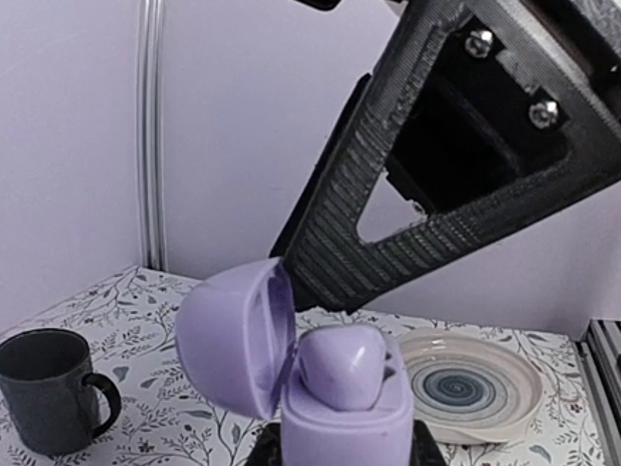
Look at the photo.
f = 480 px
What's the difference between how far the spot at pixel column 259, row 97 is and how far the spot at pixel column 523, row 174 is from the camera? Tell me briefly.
The gap is 60.0 cm.
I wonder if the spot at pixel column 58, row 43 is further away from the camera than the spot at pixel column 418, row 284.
No.
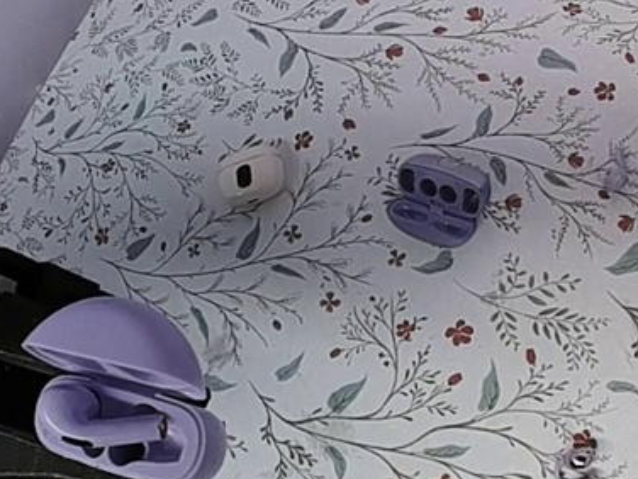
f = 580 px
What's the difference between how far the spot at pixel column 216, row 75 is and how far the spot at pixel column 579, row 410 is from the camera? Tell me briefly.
The gap is 21.3 cm.
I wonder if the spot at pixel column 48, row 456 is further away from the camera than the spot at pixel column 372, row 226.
No.
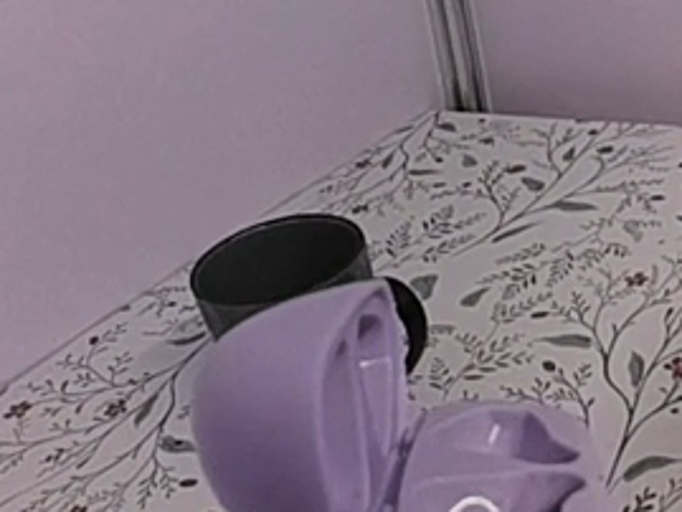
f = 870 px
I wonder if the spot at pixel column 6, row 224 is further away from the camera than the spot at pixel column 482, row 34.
No.
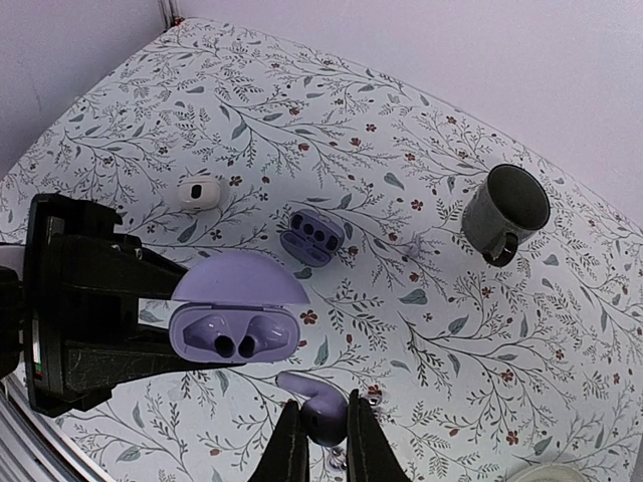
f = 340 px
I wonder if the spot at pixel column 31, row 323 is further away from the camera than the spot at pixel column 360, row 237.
No.
